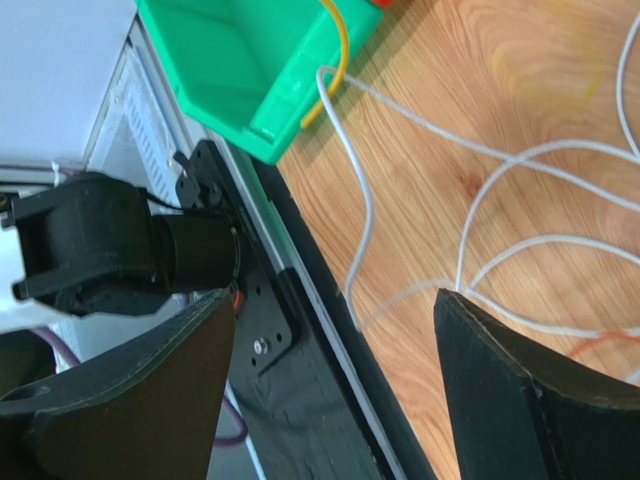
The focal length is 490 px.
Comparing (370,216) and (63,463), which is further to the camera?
(370,216)

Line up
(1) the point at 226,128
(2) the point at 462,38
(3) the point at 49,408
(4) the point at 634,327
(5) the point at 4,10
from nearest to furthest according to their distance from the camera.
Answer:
(3) the point at 49,408, (4) the point at 634,327, (2) the point at 462,38, (1) the point at 226,128, (5) the point at 4,10

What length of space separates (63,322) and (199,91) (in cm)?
55.9

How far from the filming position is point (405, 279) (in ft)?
0.932

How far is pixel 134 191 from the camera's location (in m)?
0.327

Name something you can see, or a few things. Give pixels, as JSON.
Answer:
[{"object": "orange strand", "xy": [629, 341]}]

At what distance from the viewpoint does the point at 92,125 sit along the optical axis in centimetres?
63.9

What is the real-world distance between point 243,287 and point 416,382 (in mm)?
163

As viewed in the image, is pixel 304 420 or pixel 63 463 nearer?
pixel 63 463

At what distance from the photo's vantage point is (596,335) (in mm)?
208

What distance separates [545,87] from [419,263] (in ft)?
0.363

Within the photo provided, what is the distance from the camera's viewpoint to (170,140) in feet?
1.597

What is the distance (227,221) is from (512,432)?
327mm

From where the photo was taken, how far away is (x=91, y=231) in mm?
296

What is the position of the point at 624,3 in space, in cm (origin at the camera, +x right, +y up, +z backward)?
(12.5, 9.7, -19.5)

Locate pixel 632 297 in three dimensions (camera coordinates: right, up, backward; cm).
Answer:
(13.0, -2.4, -19.7)

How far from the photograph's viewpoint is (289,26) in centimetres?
35.0

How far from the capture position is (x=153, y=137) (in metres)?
0.513
